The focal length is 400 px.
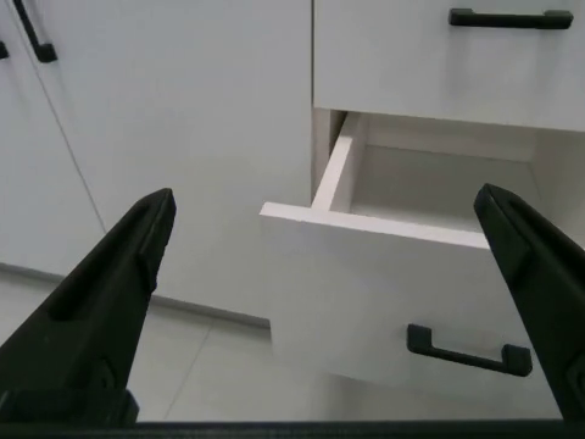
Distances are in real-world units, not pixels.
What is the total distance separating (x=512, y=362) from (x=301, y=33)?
0.382 m

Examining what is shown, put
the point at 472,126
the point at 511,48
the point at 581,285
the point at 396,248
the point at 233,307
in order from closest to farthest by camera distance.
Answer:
the point at 581,285, the point at 396,248, the point at 511,48, the point at 472,126, the point at 233,307

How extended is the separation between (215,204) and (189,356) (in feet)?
1.144

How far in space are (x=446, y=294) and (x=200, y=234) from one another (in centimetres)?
44.2

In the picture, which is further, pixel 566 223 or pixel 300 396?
pixel 300 396

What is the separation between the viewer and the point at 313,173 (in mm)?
541

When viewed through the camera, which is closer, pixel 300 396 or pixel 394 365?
pixel 394 365

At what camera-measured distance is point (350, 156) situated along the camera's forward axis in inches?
19.62

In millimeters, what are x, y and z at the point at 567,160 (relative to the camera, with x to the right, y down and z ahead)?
(381, -82, 544)

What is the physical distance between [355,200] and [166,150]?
0.291 metres

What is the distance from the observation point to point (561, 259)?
95 millimetres

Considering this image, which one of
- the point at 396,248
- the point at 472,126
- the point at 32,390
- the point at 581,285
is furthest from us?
the point at 472,126

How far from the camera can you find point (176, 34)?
18.49 inches

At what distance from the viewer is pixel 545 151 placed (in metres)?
0.625

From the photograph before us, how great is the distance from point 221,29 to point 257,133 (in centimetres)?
12.8

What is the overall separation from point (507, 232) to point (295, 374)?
70.4 cm

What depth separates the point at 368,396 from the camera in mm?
716

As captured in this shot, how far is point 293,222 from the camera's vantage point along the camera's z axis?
12.81 inches

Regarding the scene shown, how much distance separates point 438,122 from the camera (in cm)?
68.5

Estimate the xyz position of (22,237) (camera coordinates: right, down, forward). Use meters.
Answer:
(-0.549, 0.036, 0.808)

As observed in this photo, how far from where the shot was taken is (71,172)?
0.654 meters

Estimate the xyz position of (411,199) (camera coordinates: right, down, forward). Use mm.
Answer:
(185, -31, 621)

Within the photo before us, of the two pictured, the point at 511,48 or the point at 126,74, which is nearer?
the point at 511,48
